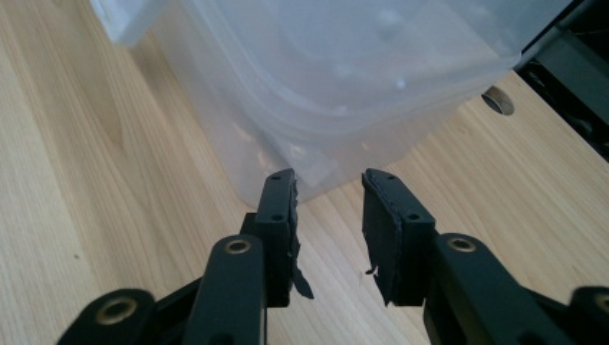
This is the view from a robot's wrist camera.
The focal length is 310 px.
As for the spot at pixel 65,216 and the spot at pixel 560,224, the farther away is the spot at pixel 560,224.
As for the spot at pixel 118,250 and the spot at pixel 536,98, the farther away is the spot at pixel 536,98.
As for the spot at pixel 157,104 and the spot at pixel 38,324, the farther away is the spot at pixel 157,104.
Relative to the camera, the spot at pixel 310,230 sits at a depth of two hundred eighteen millimetres.
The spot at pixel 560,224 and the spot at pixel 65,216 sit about four hundred three millimetres from each other.
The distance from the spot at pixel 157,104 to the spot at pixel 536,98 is four hundred forty-six millimetres.
